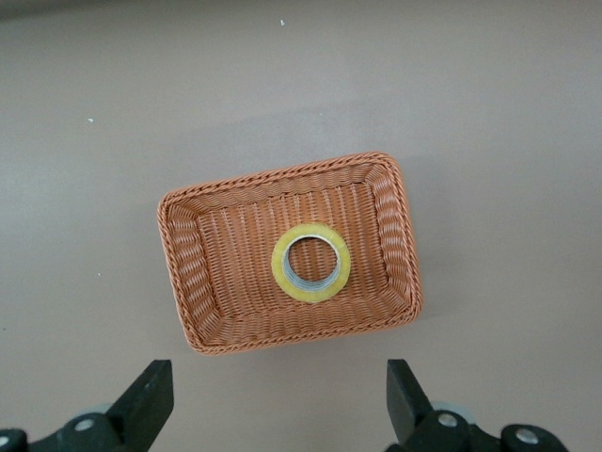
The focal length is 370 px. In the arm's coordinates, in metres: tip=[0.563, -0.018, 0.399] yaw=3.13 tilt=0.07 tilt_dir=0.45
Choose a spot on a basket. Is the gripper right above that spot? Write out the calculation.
Basket: at (178, 273)
Going straight down, the gripper lands at: (313, 239)
Gap right in the picture ≈ -0.188 m
Gap up in the picture ≈ -0.035 m
Picture right, in the arm's axes = (cos(yaw), sin(yaw)) = (cos(3.13), sin(3.13)) = (-1.000, 0.012)
Picture up, in the arm's axes = (-sin(yaw), cos(yaw)) = (-0.012, -1.000)
Move = gap right × picture right + gap up × picture up = -0.188 × (-1.000, 0.012) + (-0.035) × (-0.012, -1.000) = (0.188, 0.033) m
Target = tip + move = (0.563, -0.018) + (0.188, 0.033) = (0.751, 0.015) m
Length of the move = √(0.188² + 0.033²) = 0.191 m
Lined up (within 0.02 m)? 0.191 ≥ 0.02, so no
